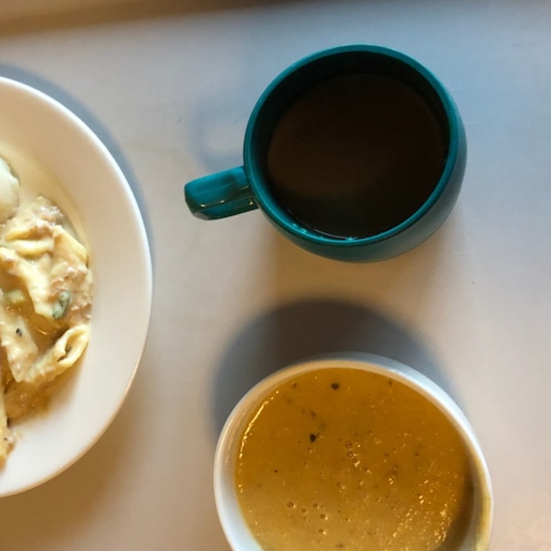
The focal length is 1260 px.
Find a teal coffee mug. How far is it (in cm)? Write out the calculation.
Location: (347, 156)
Edge pixels: (186, 199), (460, 124)
Size in the image = √((460 - 186)² + (199 - 124)²) = 284 px
Actual size ≈ 13.4 cm
Distance from the camera = focal length · actual size / size in the image = 1260 · 13.4 / 284 = 59.5 cm
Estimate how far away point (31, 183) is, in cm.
67.2
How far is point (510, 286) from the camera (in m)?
0.648
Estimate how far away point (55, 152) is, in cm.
65.7
